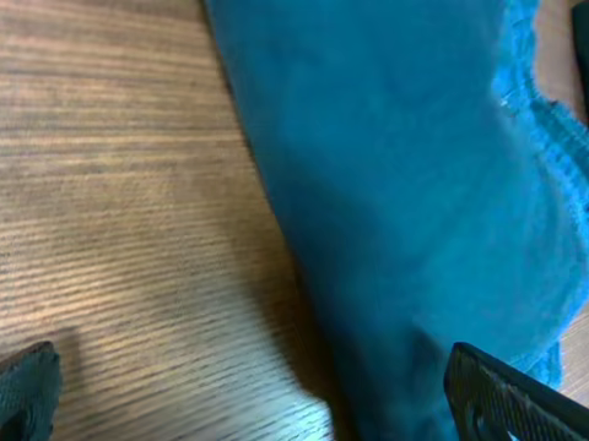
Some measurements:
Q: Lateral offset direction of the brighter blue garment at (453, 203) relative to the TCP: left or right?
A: right
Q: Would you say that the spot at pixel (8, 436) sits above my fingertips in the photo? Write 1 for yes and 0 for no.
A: 0
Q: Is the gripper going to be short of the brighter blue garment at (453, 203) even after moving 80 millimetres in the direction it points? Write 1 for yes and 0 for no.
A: 0
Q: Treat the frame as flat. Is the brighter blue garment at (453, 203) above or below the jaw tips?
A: above
